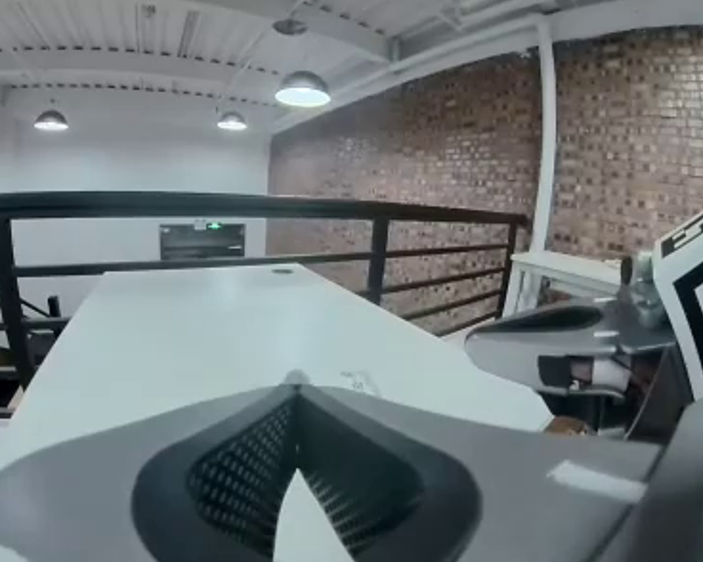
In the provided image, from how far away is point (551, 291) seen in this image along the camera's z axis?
1965 millimetres

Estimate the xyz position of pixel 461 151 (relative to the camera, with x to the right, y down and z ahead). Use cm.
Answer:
(109.7, -120.7, 260.2)

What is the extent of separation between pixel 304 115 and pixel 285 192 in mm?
1516

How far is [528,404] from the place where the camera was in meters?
0.35

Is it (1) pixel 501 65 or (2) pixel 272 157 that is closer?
(1) pixel 501 65

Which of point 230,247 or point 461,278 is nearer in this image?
point 461,278

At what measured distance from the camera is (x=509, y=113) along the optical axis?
219.1cm

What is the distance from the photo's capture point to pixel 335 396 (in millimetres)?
109

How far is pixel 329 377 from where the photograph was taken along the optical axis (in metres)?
0.38

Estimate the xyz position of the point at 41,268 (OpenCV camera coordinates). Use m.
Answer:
(-0.928, -0.006, 0.571)

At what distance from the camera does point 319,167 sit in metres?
4.35

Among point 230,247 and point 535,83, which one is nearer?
point 535,83

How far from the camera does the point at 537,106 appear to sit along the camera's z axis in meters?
2.00

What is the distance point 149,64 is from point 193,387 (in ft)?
15.83

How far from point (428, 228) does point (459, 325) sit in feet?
4.44

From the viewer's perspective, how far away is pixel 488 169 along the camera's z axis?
2444 mm

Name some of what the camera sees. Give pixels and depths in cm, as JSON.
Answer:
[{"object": "cup", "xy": [360, 379], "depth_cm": 38.6}]

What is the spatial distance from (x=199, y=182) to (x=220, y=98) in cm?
169.5
